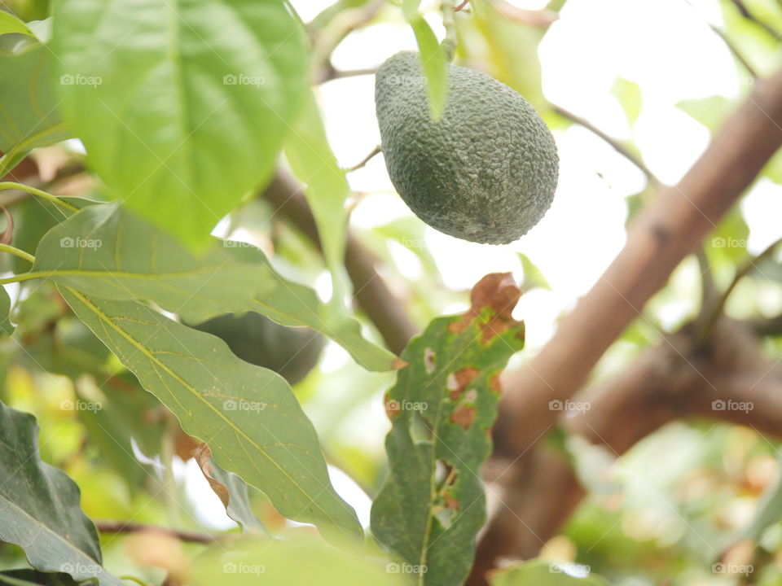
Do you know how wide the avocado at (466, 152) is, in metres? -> 0.071 metres.
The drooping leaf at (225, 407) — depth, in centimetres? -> 49.9 centimetres.
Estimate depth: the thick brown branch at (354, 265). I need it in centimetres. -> 76.2 centimetres.
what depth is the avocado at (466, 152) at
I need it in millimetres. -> 503 millimetres.
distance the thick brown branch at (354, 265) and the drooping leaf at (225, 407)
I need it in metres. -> 0.277 metres.
